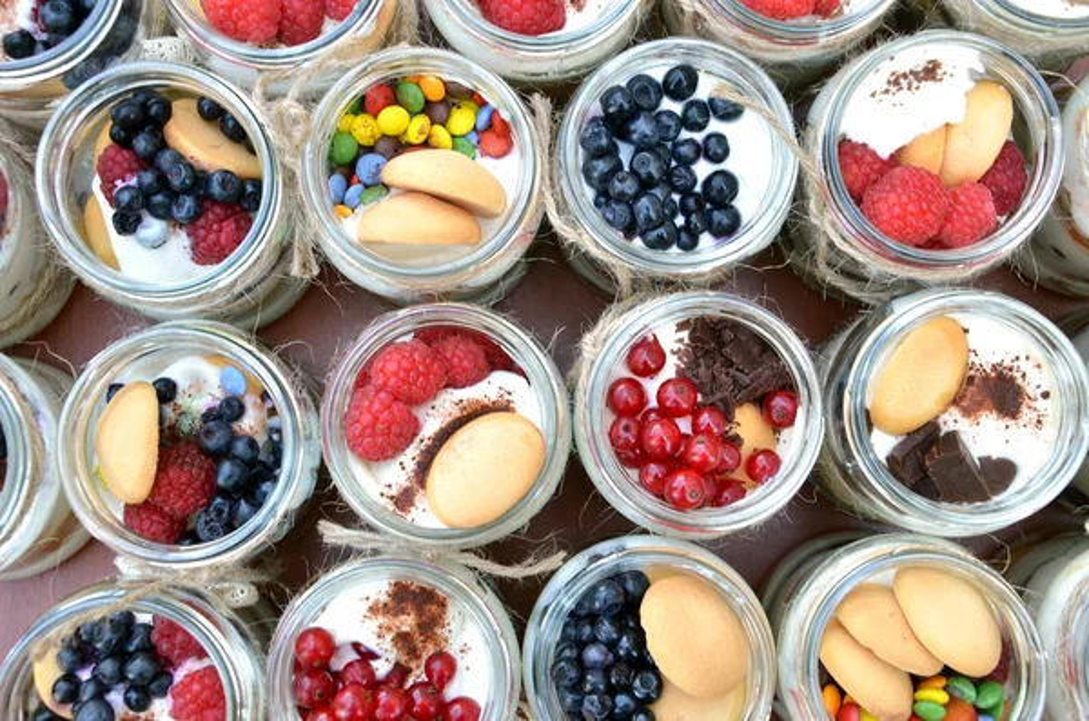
Give your best guess for how wide the berry dessert in jar seen at (926, 166) is. (in millimeters)
Answer: 76 millimetres
Is the breadth of the glass jar seen at (200, 295) smaller than 40 millimetres? (Y/N)
Answer: N
Ignore everything else; how wide is the mason jar seen at (868, 249) in millimeters?
Answer: 75 millimetres
How far does the oval cookie seen at (485, 469) extend at its longest in millimeters?
Answer: 38 millimetres
How wide is the jar filled with dessert seen at (169, 197) where the fingers would close on it in millimeters?
Answer: 72 millimetres
